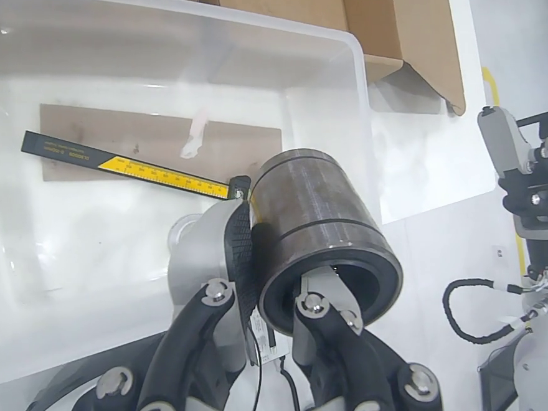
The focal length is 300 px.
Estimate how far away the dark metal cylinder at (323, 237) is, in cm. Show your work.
Real span ≈ 5.0 cm
Endpoints: (252, 248), (379, 229)
Span in pixels = √((379 - 252)² + (248 - 229)²) = 128 px
Distance = focal length · real span / span in pixels = 300 · 5.0 / 128 = 11.7 cm
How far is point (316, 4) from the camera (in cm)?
34.9
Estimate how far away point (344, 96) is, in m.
0.267
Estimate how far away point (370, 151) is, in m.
0.259
